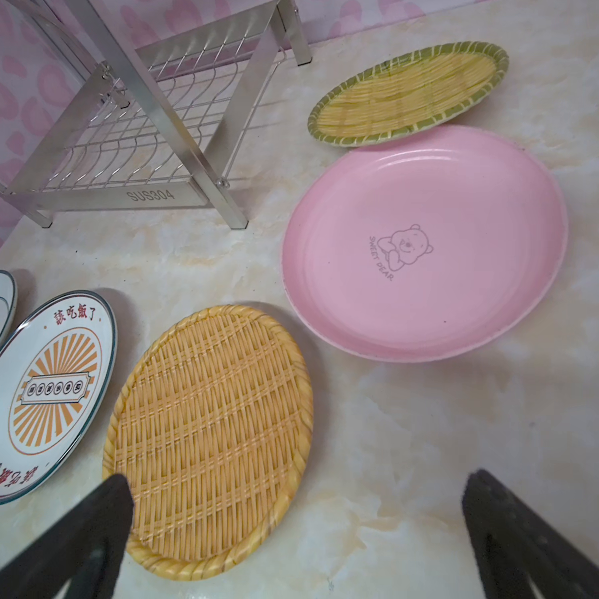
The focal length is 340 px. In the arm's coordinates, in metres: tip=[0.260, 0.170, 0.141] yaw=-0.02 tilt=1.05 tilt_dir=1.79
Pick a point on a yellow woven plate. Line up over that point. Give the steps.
Yellow woven plate: at (207, 431)
Where the gripper would land: (381, 507)
Gap right in the image ≈ -0.126 m
Gap up in the image ≈ 0.046 m
Image right, in the arm's axes = (cos(yaw), sin(yaw)) = (cos(-0.02), sin(-0.02)) = (1.000, -0.020)
Image up, in the arm's axes = (-sin(yaw), cos(yaw)) = (0.020, 1.000)
Move = gap right × image right + gap up × image up = -0.126 × (1.000, -0.020) + 0.046 × (0.020, 1.000) = (-0.125, 0.049) m
New position = tip + move = (0.260, 0.170) + (-0.125, 0.049) = (0.135, 0.219) m
Distance to move = √((-0.125)² + 0.049²) = 0.134 m
Lined up before moving (within 0.02 m)? 0.134 ≥ 0.02, so no
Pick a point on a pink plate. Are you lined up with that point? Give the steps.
Pink plate: at (426, 243)
Where the gripper would land: (381, 507)
Gap right in the image ≈ 0.057 m
Gap up in the image ≈ 0.169 m
Image right, in the arm's axes = (cos(yaw), sin(yaw)) = (cos(-0.02), sin(-0.02)) = (1.000, -0.020)
Image up, in the arm's axes = (-sin(yaw), cos(yaw)) = (0.020, 1.000)
Move = gap right × image right + gap up × image up = 0.057 × (1.000, -0.020) + 0.169 × (0.020, 1.000) = (0.060, 0.168) m
New position = tip + move = (0.260, 0.170) + (0.060, 0.168) = (0.320, 0.338) m
Distance to move = √(0.060² + 0.168²) = 0.178 m
Lined up (within 0.02 m)? 0.178 ≥ 0.02, so no
